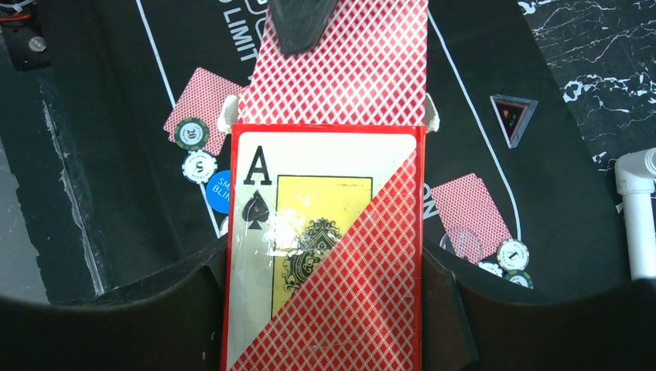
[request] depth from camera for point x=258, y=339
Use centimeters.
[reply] Roughly 10.4 centimeters from the viewpoint.
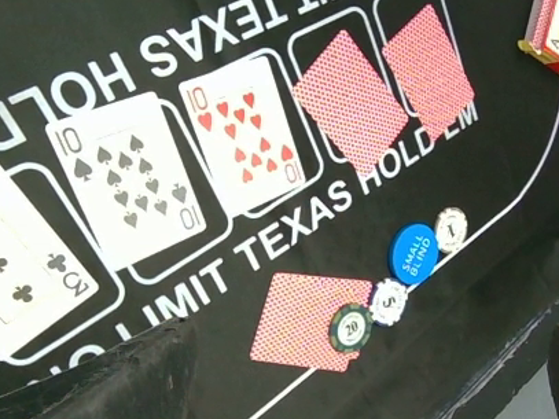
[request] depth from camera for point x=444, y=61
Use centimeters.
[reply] Roughly 47.3 centimeters from the viewpoint.
